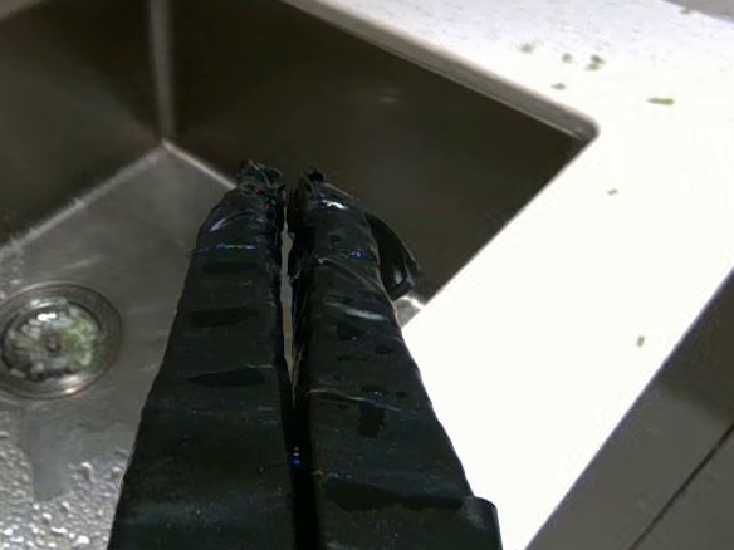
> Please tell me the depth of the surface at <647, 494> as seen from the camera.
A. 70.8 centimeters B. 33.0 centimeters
A
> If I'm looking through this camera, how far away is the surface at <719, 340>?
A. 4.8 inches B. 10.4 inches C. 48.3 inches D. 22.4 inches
D
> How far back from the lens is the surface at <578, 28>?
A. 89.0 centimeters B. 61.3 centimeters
B
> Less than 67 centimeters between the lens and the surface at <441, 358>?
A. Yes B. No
A
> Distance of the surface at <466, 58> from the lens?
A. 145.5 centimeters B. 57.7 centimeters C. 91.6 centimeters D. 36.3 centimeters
B
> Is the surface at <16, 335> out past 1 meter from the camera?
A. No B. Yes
A
